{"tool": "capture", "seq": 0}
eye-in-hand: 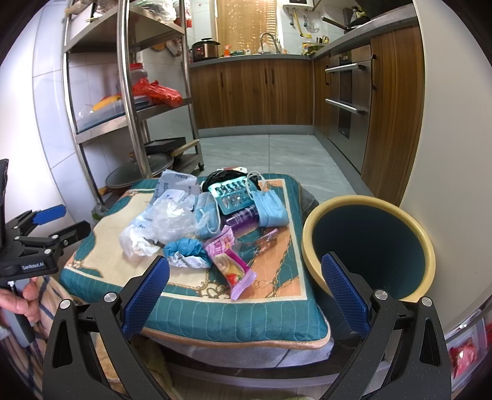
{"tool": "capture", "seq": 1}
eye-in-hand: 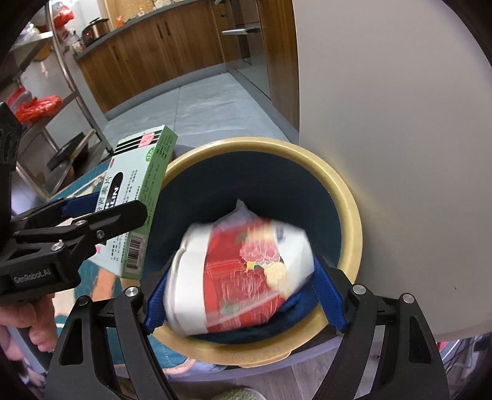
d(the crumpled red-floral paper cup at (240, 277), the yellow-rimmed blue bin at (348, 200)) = 13 centimetres
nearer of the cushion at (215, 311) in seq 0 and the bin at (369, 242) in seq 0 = the cushion
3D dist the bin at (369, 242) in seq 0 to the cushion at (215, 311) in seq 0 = 36 centimetres
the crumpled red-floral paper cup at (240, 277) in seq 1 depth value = 9 centimetres
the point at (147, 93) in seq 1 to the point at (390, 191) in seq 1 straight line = 178 centimetres
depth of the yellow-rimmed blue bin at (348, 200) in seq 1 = 16 centimetres
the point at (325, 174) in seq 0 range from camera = 100 centimetres
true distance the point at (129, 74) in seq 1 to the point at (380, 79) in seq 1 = 176 centimetres
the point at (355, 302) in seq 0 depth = 7 centimetres
